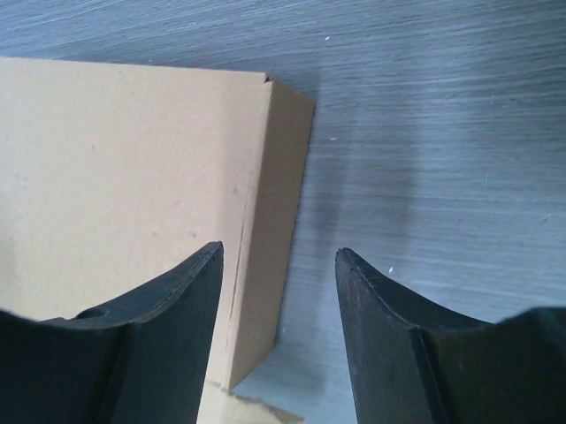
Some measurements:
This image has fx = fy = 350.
- the point at (369,168) depth estimate: 8.5 inches
- distance camera to the point at (466,139): 7.5 inches
- distance from the point at (270,51) to the point at (478,215): 6.7 inches
- the point at (523,280) depth: 7.3 inches
- the point at (270,51) depth (from camera): 9.4 inches
- distance from camera to the point at (478,215): 7.5 inches
- range the point at (111,183) to the point at (523,280): 10.0 inches
